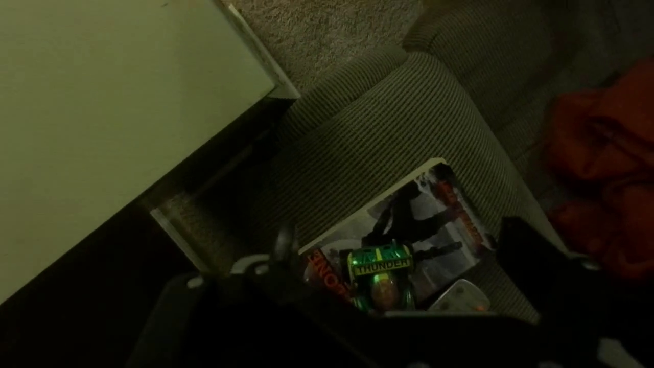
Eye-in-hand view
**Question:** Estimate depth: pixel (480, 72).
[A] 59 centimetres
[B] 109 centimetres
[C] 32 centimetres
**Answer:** A

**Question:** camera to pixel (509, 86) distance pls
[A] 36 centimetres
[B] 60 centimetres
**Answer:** B

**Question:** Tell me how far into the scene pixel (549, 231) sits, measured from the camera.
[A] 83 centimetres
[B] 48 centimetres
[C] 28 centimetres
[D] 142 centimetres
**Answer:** B

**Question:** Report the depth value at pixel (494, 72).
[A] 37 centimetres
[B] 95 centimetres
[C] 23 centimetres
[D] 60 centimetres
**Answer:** D

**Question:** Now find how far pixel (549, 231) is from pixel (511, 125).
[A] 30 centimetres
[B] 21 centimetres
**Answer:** B

